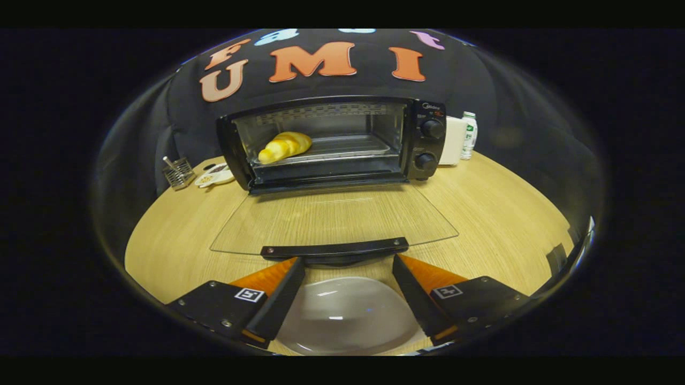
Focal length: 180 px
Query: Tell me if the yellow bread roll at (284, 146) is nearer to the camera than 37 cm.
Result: Yep.
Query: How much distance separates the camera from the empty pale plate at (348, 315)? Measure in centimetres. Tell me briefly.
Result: Maybe 12.6 cm.
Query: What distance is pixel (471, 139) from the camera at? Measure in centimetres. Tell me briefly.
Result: That's 40.1 cm.
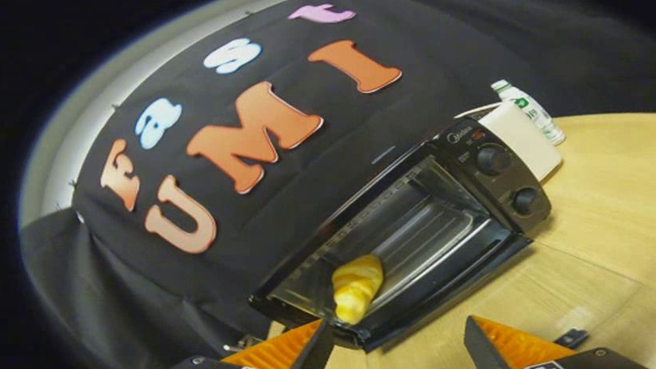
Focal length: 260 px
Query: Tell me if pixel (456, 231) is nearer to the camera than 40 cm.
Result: Yep.
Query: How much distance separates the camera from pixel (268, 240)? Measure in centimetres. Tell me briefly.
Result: Maybe 84.8 cm.
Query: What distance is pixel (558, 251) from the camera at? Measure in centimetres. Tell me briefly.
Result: That's 18.6 cm.
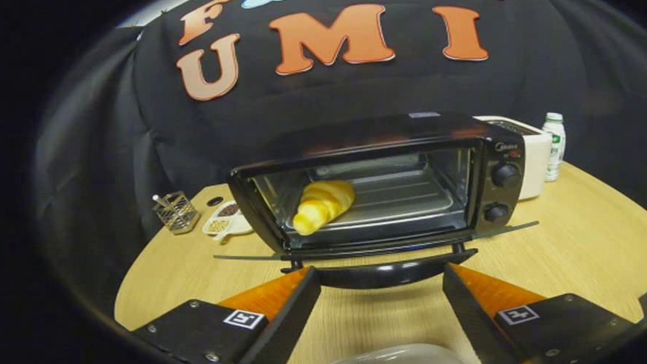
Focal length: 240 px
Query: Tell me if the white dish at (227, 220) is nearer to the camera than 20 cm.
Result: Nope.
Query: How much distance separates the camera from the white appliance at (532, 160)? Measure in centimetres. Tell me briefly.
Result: Maybe 29.1 cm.
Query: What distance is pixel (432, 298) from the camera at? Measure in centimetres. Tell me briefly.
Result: That's 23.6 cm.
